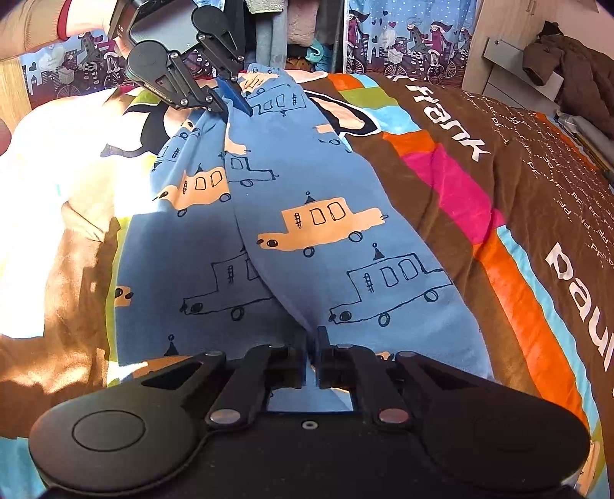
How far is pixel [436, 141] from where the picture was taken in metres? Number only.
0.361
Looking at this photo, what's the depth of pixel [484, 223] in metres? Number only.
0.274
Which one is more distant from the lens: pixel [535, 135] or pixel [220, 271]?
pixel [535, 135]
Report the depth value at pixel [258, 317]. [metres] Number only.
0.177
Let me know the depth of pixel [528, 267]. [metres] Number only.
0.248
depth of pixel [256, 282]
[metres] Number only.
0.190
